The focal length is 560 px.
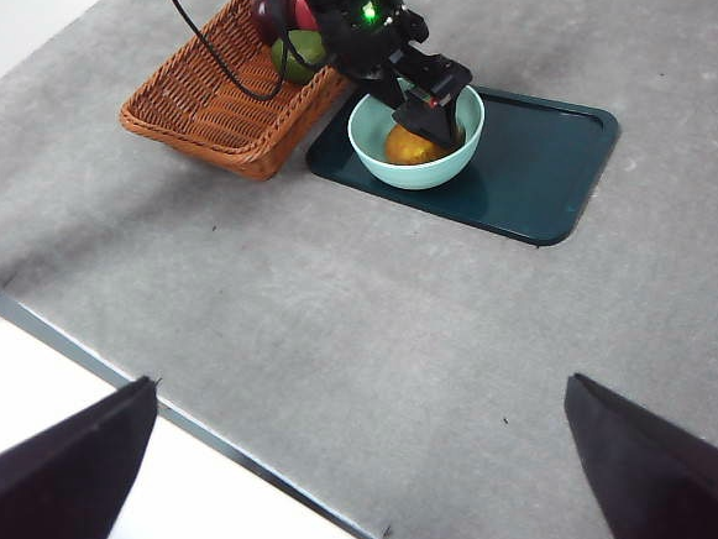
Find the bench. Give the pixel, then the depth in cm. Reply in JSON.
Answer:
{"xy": [325, 324], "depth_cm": 45.5}

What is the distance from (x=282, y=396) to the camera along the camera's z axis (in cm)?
42.8

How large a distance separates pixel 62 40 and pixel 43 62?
5.0 centimetres

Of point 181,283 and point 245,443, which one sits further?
point 181,283

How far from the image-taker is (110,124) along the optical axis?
0.667 metres

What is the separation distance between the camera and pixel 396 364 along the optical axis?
0.425 m

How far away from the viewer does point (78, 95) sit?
714 millimetres

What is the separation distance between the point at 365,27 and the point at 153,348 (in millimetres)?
310

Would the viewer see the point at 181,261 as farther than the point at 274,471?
Yes

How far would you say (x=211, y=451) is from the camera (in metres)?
0.417

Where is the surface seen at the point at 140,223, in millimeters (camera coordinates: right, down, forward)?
(-220, -47, 563)

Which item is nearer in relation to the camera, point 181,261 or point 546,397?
point 546,397

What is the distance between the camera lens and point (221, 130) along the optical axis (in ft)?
1.988

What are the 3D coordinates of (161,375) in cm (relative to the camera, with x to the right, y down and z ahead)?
(-16.1, 8.6, 45.9)

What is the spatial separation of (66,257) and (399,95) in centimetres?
36.3

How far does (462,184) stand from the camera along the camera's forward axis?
50.5cm

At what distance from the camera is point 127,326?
1.619 ft

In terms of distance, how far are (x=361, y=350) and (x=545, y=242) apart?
174 millimetres
